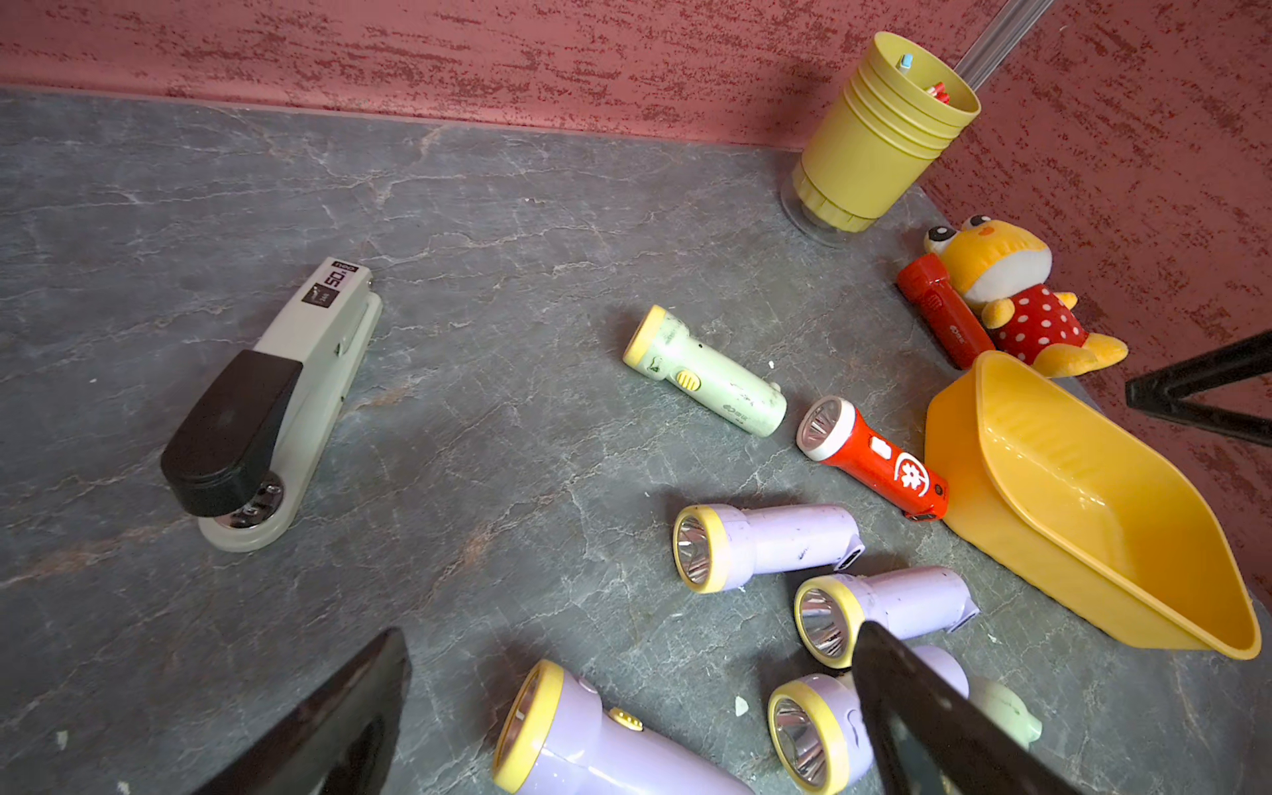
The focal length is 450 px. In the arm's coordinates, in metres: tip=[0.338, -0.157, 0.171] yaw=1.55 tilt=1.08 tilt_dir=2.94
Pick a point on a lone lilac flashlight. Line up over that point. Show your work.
Lone lilac flashlight: pixel (571, 737)
Spot straight below the gripper: (543, 678)
Gap right in the image: about 0.012 m
Gap up in the image: about -0.020 m
Image right, in the arm's axes = (cos(yaw), sin(yaw)) = (cos(1.55), sin(1.55)) = (0.021, 1.000)
Image up, in the arm's axes = (-sin(yaw), cos(yaw)) = (-1.000, 0.021)
Move = gap right * image right + gap up * image up = 0.012 * (0.021, 1.000) + (-0.020) * (-1.000, 0.021) = (0.020, 0.012) m
Target = tip + move = (0.338, -0.157) + (0.020, 0.012) = (0.358, -0.145) m
Distance to move = sqrt(0.020^2 + 0.012^2) = 0.023 m
Already lined up (within 0.02 m)? 0.023 >= 0.02, so no
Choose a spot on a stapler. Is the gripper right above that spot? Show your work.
Stapler: pixel (275, 398)
Spot straight below the gripper: (543, 678)
Gap right in the image: about -0.130 m
Gap up in the image: about 0.096 m
Image right, in the arm's axes = (cos(yaw), sin(yaw)) = (cos(1.55), sin(1.55)) = (0.021, 1.000)
Image up, in the arm's axes = (-sin(yaw), cos(yaw)) = (-1.000, 0.021)
Move = gap right * image right + gap up * image up = -0.130 * (0.021, 1.000) + 0.096 * (-1.000, 0.021) = (-0.099, -0.128) m
Target = tip + move = (0.338, -0.157) + (-0.099, -0.128) = (0.239, -0.285) m
Distance to move = sqrt((-0.099)^2 + (-0.128)^2) = 0.162 m
Lined up (within 0.02 m)? 0.162 >= 0.02, so no
